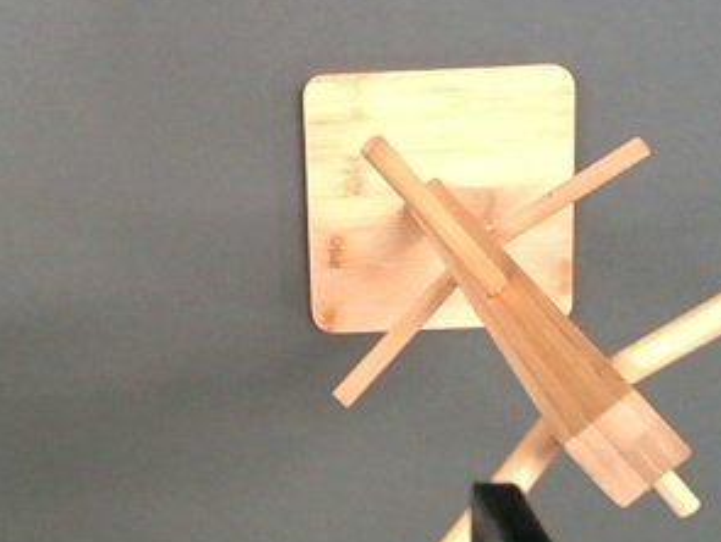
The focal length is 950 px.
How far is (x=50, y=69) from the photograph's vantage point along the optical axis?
55.3cm

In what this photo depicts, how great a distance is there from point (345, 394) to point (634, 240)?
0.257 metres

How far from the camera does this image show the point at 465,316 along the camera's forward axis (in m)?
0.613

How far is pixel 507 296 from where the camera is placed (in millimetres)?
357

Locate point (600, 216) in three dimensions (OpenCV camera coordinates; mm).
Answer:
(146, -35, 609)

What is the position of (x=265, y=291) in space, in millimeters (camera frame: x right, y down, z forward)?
(-61, 13, 602)

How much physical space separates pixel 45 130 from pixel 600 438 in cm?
41.5

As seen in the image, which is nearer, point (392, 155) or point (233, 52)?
point (392, 155)

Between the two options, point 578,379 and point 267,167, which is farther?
point 267,167

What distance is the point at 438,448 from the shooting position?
2.099ft

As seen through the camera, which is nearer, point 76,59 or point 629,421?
point 629,421

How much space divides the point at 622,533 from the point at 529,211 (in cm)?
30.6

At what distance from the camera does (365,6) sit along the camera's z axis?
22.10 inches

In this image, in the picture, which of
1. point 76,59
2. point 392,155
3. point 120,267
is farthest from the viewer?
point 120,267

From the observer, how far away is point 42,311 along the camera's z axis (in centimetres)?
59.2

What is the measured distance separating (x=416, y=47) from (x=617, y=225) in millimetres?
168

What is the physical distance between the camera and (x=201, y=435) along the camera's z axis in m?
0.623

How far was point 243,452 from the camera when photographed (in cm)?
62.9

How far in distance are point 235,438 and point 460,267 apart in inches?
11.52

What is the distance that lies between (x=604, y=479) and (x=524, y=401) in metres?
0.374

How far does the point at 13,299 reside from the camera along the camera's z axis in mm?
588

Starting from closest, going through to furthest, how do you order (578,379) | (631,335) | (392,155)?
(578,379) < (392,155) < (631,335)

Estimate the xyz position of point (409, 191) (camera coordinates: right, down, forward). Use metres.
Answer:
(0.017, -0.029, 0.343)
